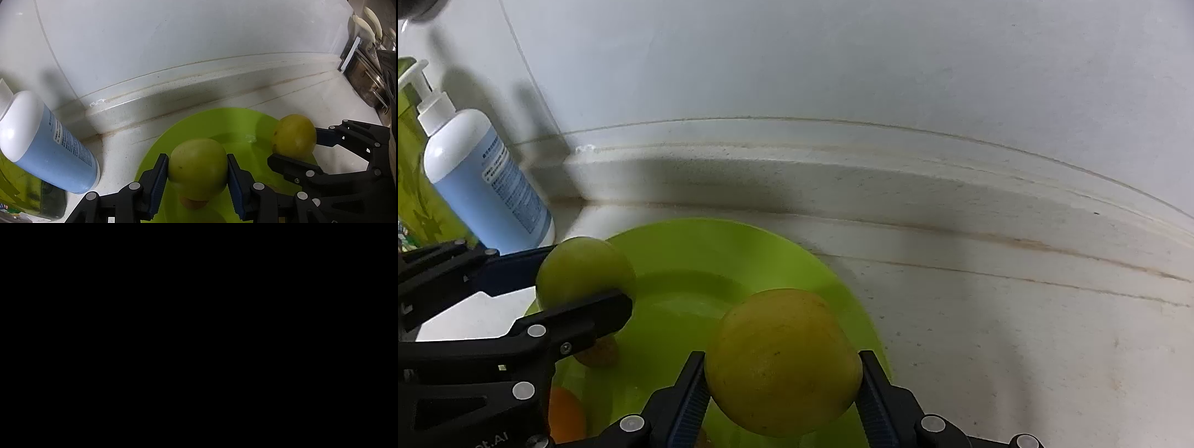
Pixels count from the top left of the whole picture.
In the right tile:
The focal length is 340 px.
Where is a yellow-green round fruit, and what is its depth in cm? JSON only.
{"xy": [782, 361], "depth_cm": 8.9}
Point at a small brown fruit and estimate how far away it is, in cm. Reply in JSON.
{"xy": [600, 353], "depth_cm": 15.6}
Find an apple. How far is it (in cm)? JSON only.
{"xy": [584, 268], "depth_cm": 12.1}
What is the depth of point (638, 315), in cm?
18.2
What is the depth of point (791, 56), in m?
0.148
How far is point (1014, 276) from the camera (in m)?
0.180
